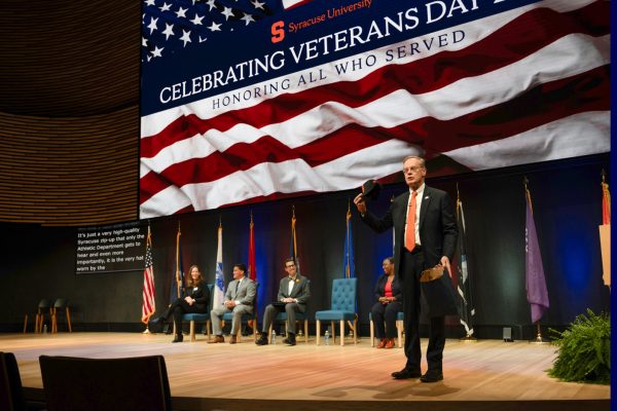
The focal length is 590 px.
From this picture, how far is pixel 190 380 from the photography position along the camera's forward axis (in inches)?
142

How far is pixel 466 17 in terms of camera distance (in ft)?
21.1

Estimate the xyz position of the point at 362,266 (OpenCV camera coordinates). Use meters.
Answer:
(0.73, 0.83, 8.07)

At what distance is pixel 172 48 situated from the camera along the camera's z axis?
912 centimetres

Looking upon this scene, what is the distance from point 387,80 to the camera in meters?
6.87

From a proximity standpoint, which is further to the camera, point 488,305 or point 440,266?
point 488,305

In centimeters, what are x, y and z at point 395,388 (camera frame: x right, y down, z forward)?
(45, 96, 309)

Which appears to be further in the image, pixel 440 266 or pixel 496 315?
pixel 496 315

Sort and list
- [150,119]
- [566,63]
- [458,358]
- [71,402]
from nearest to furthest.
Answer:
[71,402] < [458,358] < [566,63] < [150,119]

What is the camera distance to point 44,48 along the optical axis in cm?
1003

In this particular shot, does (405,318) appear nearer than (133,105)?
Yes

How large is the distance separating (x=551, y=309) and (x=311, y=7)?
4.67 meters

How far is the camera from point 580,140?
564 cm

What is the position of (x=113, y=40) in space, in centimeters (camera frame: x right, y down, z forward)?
(-322, -273, 981)

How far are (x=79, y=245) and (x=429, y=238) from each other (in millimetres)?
8682

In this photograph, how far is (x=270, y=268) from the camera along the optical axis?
28.9ft

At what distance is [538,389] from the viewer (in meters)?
2.99

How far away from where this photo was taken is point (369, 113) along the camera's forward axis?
696 cm

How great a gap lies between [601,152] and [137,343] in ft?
18.3

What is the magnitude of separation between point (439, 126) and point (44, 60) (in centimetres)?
710

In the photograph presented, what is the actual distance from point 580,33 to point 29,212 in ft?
28.0

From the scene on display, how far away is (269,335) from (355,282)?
4.38 feet

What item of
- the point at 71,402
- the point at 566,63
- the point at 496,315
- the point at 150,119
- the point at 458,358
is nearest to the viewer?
the point at 71,402
